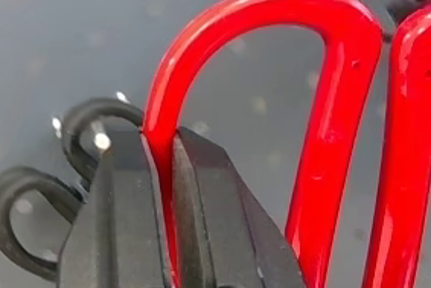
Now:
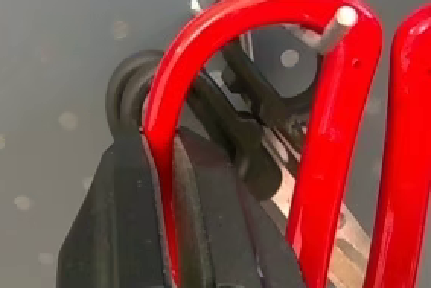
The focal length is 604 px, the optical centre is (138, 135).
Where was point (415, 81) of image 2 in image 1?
moved
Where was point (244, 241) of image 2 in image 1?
on the gripper
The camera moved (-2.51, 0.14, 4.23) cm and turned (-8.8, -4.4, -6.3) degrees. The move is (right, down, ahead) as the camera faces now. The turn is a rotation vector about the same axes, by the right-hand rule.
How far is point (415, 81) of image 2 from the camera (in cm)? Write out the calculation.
Same point in image 1: it moved, so can't triangulate
Depth ≈ 12.2 cm
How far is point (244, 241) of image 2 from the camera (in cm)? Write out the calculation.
Same point in image 1: it moves with the camera, so can't triangulate
Depth ≈ 9.8 cm
